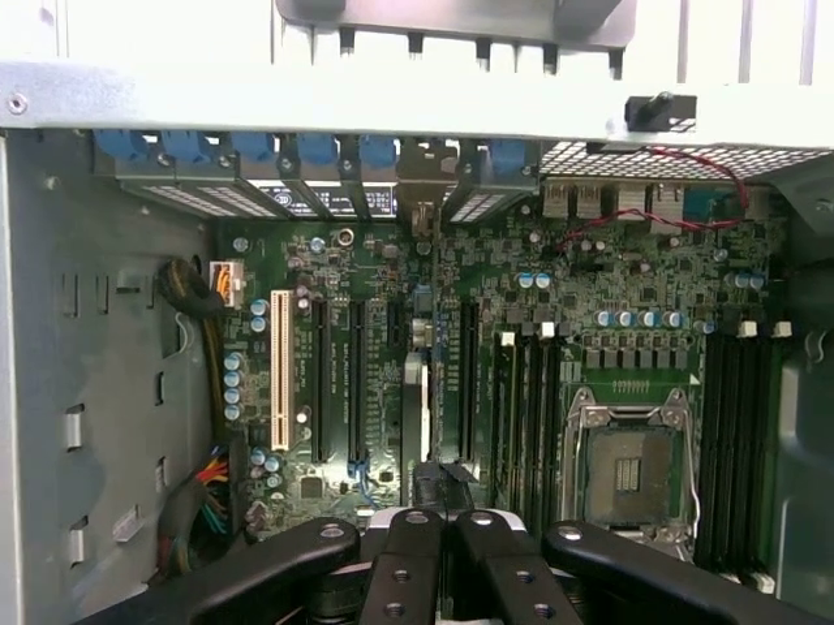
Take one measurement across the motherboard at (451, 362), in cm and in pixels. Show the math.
Physical size: about 26.9 cm
Endpoints: (224, 359), (707, 367)
Apparent size = sqrt((707 - 224)^2 + (367 - 359)^2) = 483 px
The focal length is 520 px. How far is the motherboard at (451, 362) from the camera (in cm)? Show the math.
Distance from the camera = focal length * physical size / apparent size = 520 * 26.9 / 483 = 29.0 cm
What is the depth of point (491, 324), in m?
0.283
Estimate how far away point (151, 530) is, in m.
0.213
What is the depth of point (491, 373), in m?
0.285
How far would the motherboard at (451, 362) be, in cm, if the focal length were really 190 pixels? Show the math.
Distance from the camera = focal length * physical size / apparent size = 190 * 26.9 / 483 = 10.6 cm
